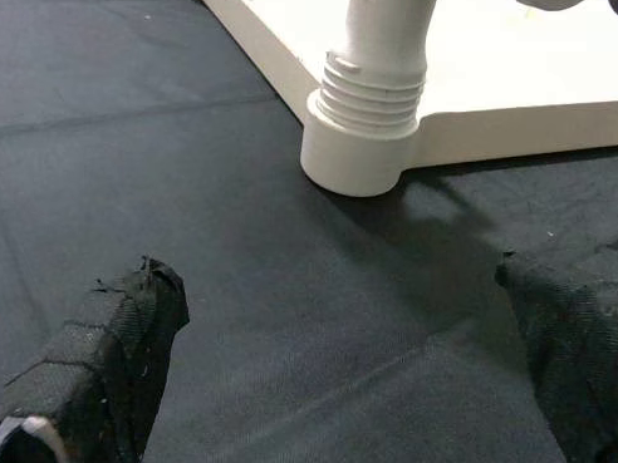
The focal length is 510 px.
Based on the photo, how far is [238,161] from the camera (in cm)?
27.8

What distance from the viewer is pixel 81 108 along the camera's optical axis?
0.307 meters

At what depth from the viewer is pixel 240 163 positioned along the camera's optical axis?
27.6cm

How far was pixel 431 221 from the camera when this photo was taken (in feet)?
0.828

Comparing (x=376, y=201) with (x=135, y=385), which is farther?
(x=376, y=201)

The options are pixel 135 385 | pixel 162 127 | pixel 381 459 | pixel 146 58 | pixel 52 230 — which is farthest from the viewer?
pixel 146 58

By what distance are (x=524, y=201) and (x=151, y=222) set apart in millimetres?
196

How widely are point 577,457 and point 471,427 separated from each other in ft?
0.314

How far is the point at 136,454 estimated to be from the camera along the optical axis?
0.080 meters

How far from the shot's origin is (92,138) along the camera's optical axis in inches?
11.10

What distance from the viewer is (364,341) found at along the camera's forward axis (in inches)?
7.47

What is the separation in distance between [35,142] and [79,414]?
0.250 m

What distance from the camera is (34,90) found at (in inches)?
12.54

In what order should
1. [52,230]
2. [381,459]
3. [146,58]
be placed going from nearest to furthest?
[381,459] → [52,230] → [146,58]

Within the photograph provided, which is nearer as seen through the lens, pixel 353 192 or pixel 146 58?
pixel 353 192

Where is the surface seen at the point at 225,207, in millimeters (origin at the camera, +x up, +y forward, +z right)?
(11, 244, -40)

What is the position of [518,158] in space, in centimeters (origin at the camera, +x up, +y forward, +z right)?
(4.5, 31.4, 13.0)

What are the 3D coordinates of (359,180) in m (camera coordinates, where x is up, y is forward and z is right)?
(0.026, 0.253, 0.025)

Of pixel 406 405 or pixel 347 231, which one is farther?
pixel 347 231

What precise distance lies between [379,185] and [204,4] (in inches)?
13.20

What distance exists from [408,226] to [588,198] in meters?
0.119

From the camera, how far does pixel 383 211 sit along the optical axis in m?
0.255

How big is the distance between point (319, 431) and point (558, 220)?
18.1 centimetres
